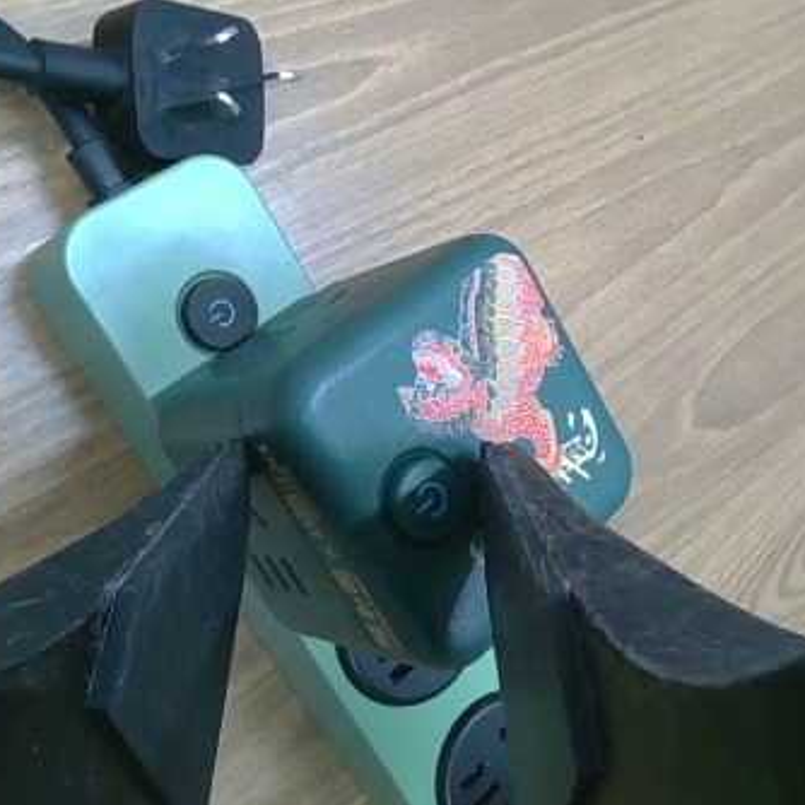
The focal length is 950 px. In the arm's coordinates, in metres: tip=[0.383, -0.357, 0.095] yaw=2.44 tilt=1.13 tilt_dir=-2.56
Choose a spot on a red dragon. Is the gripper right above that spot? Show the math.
Red dragon: pixel (480, 377)
Going straight down, the gripper lands at: (362, 458)
Gap right in the image: about 0.015 m
Gap up in the image: about 0.013 m
Image right, in the arm's axes = (cos(yaw), sin(yaw)) = (cos(2.44), sin(2.44)) = (-0.764, 0.645)
Image up, in the arm's axes = (-sin(yaw), cos(yaw)) = (-0.645, -0.764)
Move = gap right * image right + gap up * image up = 0.015 * (-0.764, 0.645) + 0.013 * (-0.645, -0.764) = (-0.020, 0.000) m
New position = tip + move = (0.383, -0.357) + (-0.020, 0.000) = (0.363, -0.357) m
Distance to move = sqrt((-0.020)^2 + 0.000^2) = 0.02000 m
Lined up (within 0.02 m)? 0.02000 >= 0.02, so no
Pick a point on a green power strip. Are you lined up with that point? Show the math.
Green power strip: pixel (107, 280)
Going straight down, the gripper lands at: (362, 458)
Gap right in the image: about -0.029 m
Gap up in the image: about 0.037 m
Image right, in the arm's axes = (cos(yaw), sin(yaw)) = (cos(2.44), sin(2.44)) = (-0.764, 0.645)
Image up, in the arm's axes = (-sin(yaw), cos(yaw)) = (-0.645, -0.764)
Move = gap right * image right + gap up * image up = -0.029 * (-0.764, 0.645) + 0.037 * (-0.645, -0.764) = (-0.002, -0.047) m
New position = tip + move = (0.383, -0.357) + (-0.002, -0.047) = (0.381, -0.404) m
Distance to move = sqrt((-0.002)^2 + (-0.047)^2) = 0.047 m
Lined up (within 0.02 m)? 0.047 >= 0.02, so no
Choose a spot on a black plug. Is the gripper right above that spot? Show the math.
Black plug: pixel (191, 102)
Going straight down, the gripper lands at: (362, 458)
Gap right in the image: about -0.012 m
Gap up in the image: about 0.079 m
Image right, in the arm's axes = (cos(yaw), sin(yaw)) = (cos(2.44), sin(2.44)) = (-0.764, 0.645)
Image up, in the arm's axes = (-sin(yaw), cos(yaw)) = (-0.645, -0.764)
Move = gap right * image right + gap up * image up = -0.012 * (-0.764, 0.645) + 0.079 * (-0.645, -0.764) = (-0.042, -0.068) m
New position = tip + move = (0.383, -0.357) + (-0.042, -0.068) = (0.341, -0.425) m
Distance to move = sqrt((-0.042)^2 + (-0.068)^2) = 0.080 m
Lined up (within 0.02 m)? 0.080 >= 0.02, so no
